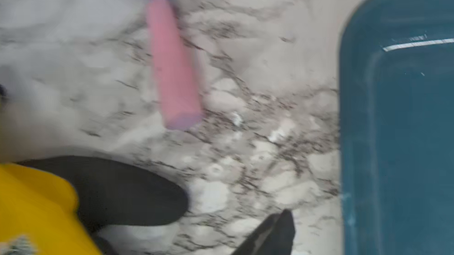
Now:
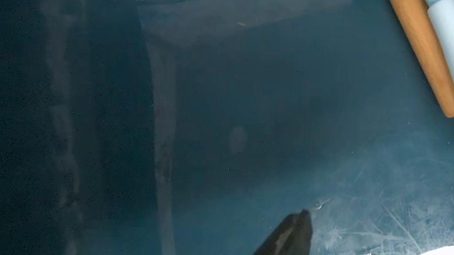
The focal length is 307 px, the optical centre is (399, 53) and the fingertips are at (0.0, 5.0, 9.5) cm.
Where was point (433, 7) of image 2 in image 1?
out of view
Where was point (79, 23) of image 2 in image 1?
[378, 175]
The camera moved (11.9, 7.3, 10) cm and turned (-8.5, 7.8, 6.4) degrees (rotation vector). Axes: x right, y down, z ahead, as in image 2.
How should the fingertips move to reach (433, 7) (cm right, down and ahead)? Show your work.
Same point in image 1: out of view, so can't triangulate
Depth ≈ 17.2 cm
Right of the camera ≈ 1.9 cm
Down from the camera ≈ -2.4 cm
From the fingertips = (right, down, depth) - fingertips = (1.9, -2.4, 17.2) - (0.0, 5.0, 9.5) = (1.9, -7.4, 7.7) cm
If I closed now, would that point be between the fingertips? no
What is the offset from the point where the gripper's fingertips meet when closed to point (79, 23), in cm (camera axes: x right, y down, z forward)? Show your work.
Same point in image 1: (378, 175)
Lens distortion: small
Corrected for the turn = (378, 175) rotated by (8.5, -7.8, -6.4) degrees = (348, 130)
Parallax in x = 348 - 79 = 269 px
Pixels from centre = 348 - 399 = -51 px
Depth = (focal length × move right - pixels from centre × move ahead) / parallax = (307 × 11.9 - (-51) × 10) / 269 = (3653.3 - (-510)) / 269 = 4163.3 / 269 = 15.5 cm
Right of the camera = (x - centre x) × depth / focal length = (79 - 399) × 15.5 / 307 = -16.2 cm
Down from the camera = (y - centre y) × depth / focal length = (23 - 53) × 15.5 / 307 = -1.5 cm
From the fingertips = (right, down, depth) - fingertips = (-16.2, -1.5, 15.5) - (0.0, 5.0, 9.5) = (-16.2, -6.5, 6.0) cm
If I closed now, would that point be between the fingertips? no
